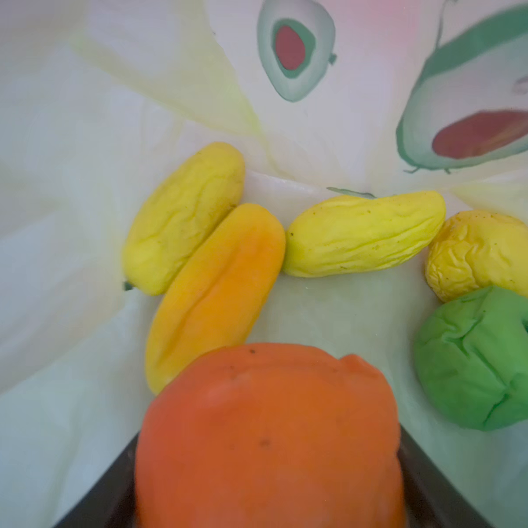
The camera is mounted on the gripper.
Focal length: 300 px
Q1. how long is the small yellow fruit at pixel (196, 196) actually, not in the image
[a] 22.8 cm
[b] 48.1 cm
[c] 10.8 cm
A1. [c]

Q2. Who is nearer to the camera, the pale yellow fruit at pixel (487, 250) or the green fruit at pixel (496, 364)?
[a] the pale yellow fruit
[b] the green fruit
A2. [b]

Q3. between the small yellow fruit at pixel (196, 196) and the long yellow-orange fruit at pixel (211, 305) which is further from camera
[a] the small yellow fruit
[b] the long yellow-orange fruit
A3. [a]

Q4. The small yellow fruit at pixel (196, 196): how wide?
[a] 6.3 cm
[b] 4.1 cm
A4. [b]

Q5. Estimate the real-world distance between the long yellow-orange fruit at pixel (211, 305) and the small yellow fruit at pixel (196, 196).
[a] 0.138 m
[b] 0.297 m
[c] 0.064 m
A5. [c]

